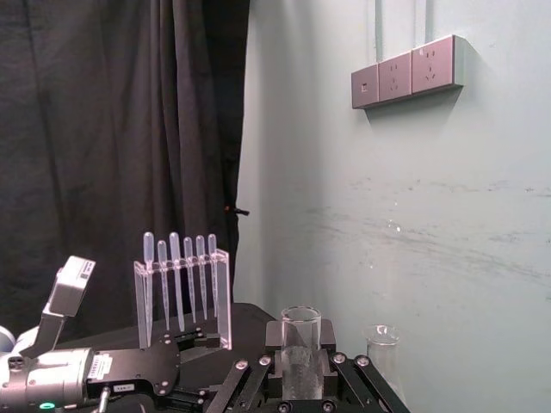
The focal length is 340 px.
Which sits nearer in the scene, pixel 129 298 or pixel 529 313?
pixel 529 313

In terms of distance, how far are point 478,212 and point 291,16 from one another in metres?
0.845

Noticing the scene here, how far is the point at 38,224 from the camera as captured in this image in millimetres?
1070

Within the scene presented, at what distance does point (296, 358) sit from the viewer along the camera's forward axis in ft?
0.478

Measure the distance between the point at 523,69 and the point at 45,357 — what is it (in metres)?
0.777

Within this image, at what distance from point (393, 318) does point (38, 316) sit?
3.634 feet

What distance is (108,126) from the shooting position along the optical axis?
3.658 ft

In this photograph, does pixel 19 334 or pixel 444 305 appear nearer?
pixel 444 305

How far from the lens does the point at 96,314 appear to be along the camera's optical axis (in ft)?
3.848

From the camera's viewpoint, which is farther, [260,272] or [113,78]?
[260,272]

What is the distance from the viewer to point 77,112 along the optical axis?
1075mm

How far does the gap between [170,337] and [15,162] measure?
0.949 m

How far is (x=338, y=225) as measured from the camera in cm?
97.2

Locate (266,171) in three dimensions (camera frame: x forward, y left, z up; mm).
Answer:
(1312, 48, 156)

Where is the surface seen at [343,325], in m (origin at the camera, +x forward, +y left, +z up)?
(0.992, -0.188, -0.334)

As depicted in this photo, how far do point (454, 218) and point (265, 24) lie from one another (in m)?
0.975

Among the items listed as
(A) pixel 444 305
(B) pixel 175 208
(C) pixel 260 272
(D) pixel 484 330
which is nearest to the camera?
(D) pixel 484 330

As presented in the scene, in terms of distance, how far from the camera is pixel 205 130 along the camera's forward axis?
0.936 meters

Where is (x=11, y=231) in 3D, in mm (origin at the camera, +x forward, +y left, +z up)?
(1045, 832, -62)

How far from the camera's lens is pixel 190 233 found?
3.088ft

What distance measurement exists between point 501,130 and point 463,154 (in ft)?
0.248

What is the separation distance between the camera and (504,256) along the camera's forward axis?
23.28 inches

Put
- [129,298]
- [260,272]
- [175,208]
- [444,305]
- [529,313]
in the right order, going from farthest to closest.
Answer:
[260,272] > [129,298] > [175,208] > [444,305] > [529,313]
